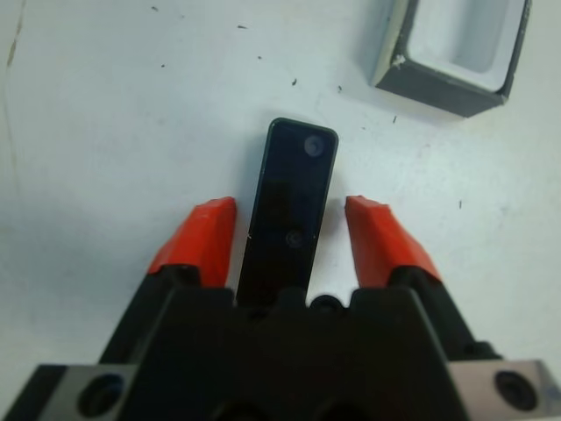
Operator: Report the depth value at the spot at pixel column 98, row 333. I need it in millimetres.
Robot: Approx. 114 mm.
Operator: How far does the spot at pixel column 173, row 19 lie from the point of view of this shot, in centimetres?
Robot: Approx. 10 cm.
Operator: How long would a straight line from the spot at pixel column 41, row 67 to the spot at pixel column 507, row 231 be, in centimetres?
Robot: Approx. 22 cm.
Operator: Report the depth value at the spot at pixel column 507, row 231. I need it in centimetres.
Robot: Approx. 13 cm.
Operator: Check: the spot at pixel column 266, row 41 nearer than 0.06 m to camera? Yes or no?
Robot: No.
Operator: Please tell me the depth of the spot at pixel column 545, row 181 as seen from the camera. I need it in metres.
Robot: Approx. 0.12 m.
